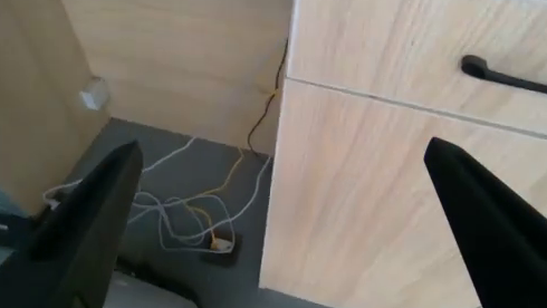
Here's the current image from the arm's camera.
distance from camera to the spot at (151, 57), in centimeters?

The spot at (151, 57) sits about 119 centimeters away.

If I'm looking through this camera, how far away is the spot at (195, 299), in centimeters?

Approximately 113 centimeters.

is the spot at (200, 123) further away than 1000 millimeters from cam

Yes

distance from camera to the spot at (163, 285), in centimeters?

Maybe 115 centimeters.

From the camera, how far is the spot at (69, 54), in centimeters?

118 centimeters.

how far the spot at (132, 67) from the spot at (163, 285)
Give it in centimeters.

Roughly 73 centimeters in a straight line.

